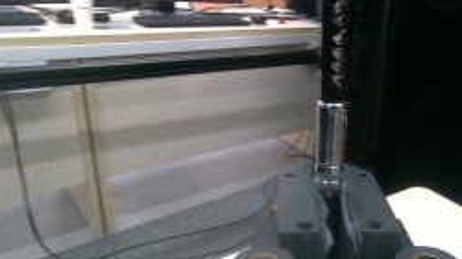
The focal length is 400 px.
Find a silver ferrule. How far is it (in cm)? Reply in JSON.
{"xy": [331, 111], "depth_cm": 8.6}
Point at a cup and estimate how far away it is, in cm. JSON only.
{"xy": [82, 0], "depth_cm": 122.9}
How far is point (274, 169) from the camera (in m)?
2.06
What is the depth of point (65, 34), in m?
1.11
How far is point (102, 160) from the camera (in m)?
1.36
